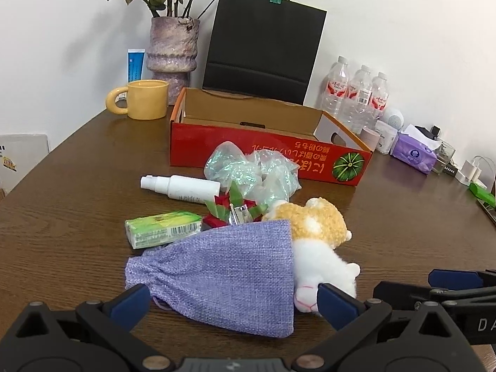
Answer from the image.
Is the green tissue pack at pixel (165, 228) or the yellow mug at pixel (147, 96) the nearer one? Looks like the green tissue pack.
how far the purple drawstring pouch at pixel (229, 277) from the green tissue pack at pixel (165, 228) 7.0 cm or so.
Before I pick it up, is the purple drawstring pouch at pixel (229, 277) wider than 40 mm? Yes
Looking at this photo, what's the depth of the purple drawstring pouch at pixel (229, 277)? Close to 21.2 cm.
